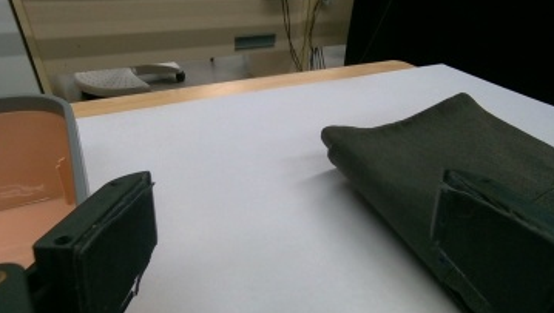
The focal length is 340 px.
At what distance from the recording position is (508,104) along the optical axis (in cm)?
50.9

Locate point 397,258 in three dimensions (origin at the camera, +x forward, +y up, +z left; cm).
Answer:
(24.3, -7.4, -8.6)

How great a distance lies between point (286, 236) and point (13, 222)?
8.07 inches

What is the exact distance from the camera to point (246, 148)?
0.35 meters

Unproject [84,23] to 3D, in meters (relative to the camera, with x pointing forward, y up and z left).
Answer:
(1.204, 0.489, 0.711)

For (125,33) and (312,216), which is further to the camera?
(125,33)

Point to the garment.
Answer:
[459,153]

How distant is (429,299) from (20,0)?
142.3 cm

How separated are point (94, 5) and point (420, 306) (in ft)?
4.58

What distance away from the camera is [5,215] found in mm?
243

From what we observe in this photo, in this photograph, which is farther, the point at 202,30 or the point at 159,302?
the point at 202,30

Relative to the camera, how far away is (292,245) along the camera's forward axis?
0.805 feet

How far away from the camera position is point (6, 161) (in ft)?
0.77

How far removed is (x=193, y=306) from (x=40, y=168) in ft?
0.53

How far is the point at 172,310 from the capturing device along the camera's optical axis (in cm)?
19.4

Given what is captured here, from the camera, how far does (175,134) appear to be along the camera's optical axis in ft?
1.20

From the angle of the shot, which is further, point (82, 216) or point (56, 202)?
point (56, 202)

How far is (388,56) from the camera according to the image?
1533 mm
